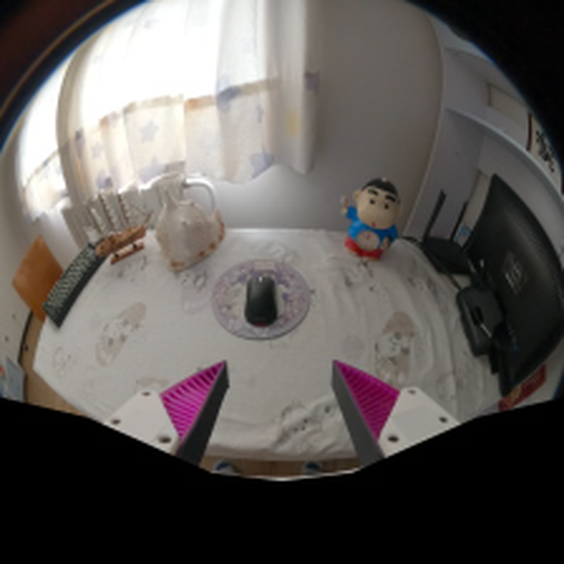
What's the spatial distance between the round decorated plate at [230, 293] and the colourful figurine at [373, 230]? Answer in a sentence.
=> A string stretched from the round decorated plate at [230, 293] to the colourful figurine at [373, 230] would measure 38.8 centimeters.
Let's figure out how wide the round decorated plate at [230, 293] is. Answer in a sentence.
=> The round decorated plate at [230, 293] measures 22.0 centimeters across.
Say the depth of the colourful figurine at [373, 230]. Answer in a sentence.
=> From the lens, the colourful figurine at [373, 230] is about 52.0 centimeters away.
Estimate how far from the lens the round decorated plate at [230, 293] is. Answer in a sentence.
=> The distance between the camera and the round decorated plate at [230, 293] comes out to 50.2 centimeters.
